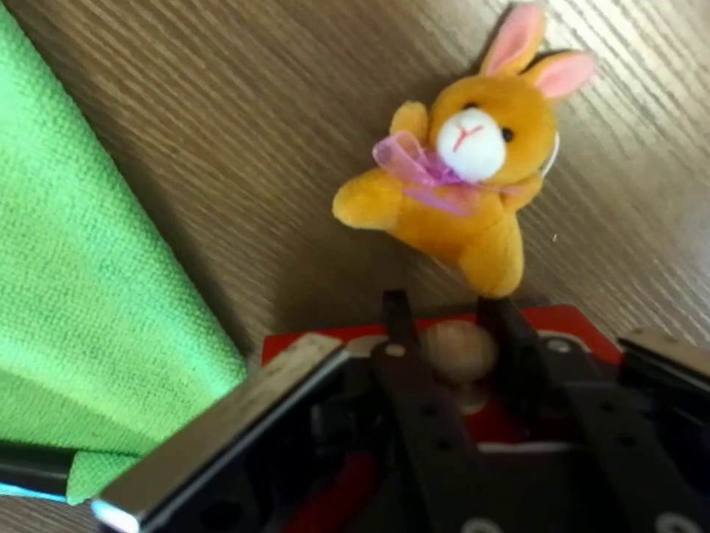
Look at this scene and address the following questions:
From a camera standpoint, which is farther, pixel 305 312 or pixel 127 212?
pixel 305 312

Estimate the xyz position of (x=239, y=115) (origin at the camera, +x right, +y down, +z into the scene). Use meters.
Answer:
(-0.037, -0.048, 0.173)

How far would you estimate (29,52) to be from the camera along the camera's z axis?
15.5 cm

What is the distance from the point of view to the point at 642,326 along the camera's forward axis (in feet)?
0.71

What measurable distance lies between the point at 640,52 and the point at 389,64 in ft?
0.27

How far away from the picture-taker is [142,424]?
0.700 ft

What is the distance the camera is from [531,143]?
0.15m

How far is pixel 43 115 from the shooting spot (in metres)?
0.16

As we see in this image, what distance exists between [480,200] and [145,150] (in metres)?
0.11

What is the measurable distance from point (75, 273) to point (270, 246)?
6.5 cm

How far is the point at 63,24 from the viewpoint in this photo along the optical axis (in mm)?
159

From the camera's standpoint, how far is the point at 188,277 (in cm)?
19.5

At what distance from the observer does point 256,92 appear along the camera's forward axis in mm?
170

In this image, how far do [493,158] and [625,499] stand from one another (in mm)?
97

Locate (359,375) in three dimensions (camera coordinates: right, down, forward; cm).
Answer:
(0.1, 2.4, 11.8)

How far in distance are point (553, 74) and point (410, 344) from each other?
0.10 m

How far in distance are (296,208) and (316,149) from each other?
2.1 cm

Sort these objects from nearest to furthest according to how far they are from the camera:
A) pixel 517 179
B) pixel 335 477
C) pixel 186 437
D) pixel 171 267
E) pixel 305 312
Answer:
pixel 186 437
pixel 335 477
pixel 517 179
pixel 171 267
pixel 305 312

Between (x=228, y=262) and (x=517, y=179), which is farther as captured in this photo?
(x=228, y=262)

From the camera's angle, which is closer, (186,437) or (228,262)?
(186,437)

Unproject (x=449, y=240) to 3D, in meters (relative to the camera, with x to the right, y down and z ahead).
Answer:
(0.029, -0.008, 0.164)

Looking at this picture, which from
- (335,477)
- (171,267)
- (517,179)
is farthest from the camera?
(171,267)

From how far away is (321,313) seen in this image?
20.5 cm
